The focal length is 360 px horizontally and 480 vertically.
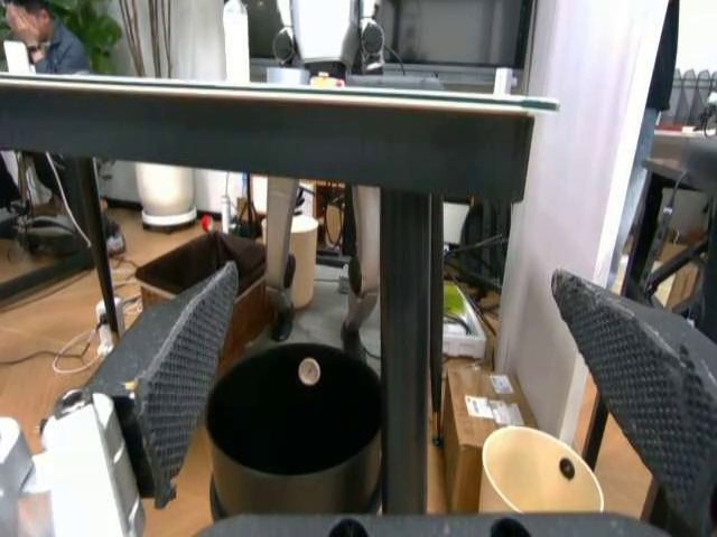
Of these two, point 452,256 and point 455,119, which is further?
point 452,256

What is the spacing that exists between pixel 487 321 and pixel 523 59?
1.181 metres

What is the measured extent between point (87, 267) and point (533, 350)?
2.280 meters

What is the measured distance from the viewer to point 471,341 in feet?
4.861

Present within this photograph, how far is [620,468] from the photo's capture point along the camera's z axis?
1103 mm

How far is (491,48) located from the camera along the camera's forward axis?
2085mm

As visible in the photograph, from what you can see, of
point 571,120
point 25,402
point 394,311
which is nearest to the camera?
point 394,311

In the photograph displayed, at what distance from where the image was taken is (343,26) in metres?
1.017

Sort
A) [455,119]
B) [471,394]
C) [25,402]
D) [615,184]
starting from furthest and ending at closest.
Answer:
[25,402] > [471,394] > [615,184] > [455,119]

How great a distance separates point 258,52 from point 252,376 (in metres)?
2.342

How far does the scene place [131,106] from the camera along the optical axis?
0.262 m

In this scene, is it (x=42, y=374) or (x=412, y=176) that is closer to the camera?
(x=412, y=176)

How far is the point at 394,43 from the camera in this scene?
2.209 meters

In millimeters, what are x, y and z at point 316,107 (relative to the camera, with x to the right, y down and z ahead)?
(-23, -74, 222)

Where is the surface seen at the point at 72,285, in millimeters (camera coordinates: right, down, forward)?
(-1486, 66, 1887)

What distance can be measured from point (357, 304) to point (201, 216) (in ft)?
7.442

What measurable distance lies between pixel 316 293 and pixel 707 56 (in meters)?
2.313

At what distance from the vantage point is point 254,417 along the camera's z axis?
1.707 feet

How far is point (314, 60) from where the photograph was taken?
3.444ft

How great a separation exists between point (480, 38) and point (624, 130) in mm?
1722

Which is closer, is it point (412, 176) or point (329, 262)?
point (412, 176)

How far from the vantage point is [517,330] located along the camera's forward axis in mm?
1064

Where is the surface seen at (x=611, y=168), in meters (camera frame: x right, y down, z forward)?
(0.452, -0.133, 0.631)
